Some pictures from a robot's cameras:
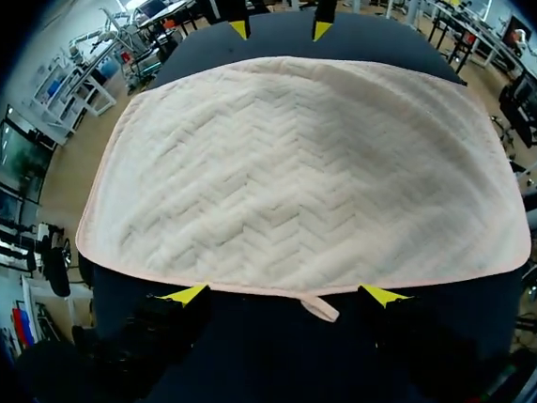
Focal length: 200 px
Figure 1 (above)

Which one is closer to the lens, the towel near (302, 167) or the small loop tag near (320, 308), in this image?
The small loop tag.
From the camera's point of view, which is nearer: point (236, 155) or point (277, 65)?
Point (236, 155).
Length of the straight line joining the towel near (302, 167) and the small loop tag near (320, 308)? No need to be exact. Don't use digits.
One hundred thirty-two millimetres.
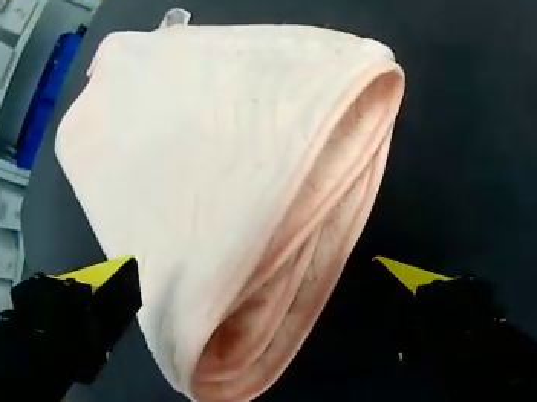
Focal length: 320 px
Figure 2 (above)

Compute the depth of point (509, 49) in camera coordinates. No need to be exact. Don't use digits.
One hundred millimetres.
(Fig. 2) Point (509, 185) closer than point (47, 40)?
Yes.
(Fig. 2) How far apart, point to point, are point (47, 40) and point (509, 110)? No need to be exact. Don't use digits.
Two thousand two hundred twenty-two millimetres.
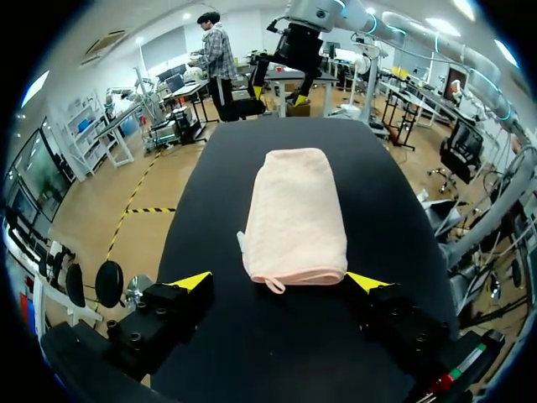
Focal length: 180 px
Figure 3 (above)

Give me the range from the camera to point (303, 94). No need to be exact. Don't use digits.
Three hundred twenty-six millimetres.
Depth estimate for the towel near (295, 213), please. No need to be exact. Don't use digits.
Three hundred forty-two millimetres.
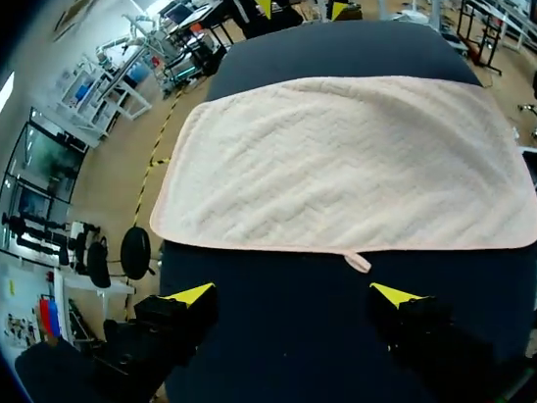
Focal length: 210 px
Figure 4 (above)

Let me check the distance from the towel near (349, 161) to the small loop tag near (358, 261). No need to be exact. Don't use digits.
One hundred thirty-eight millimetres.
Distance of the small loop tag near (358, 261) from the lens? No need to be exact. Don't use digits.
Two hundred twenty-nine millimetres.
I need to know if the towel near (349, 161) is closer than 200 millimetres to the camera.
No.
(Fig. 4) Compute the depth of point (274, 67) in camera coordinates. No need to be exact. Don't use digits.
Four hundred eleven millimetres.
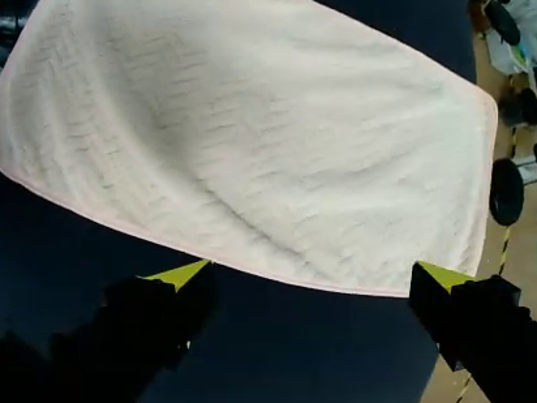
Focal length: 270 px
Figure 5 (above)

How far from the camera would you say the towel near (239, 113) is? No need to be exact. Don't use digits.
Two hundred seventy millimetres.
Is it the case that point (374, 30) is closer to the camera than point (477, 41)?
Yes.
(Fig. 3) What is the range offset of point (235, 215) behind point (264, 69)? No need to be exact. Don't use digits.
One hundred twenty-three millimetres.
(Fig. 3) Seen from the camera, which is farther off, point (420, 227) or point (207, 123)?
Point (207, 123).
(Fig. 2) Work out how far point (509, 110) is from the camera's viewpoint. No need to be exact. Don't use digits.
One hundred millimetres.
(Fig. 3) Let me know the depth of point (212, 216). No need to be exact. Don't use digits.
Three hundred ninety-four millimetres.
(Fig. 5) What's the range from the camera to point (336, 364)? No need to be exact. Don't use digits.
Two hundred seventy-nine millimetres.
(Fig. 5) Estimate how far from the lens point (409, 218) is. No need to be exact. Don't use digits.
Two hundred ninety-seven millimetres.
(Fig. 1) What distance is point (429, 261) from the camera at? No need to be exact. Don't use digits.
One hundred thirty-nine millimetres.
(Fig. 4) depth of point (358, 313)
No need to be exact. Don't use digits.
Two hundred nine millimetres.
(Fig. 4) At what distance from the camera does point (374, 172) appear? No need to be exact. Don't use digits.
Two hundred fifty-six millimetres.
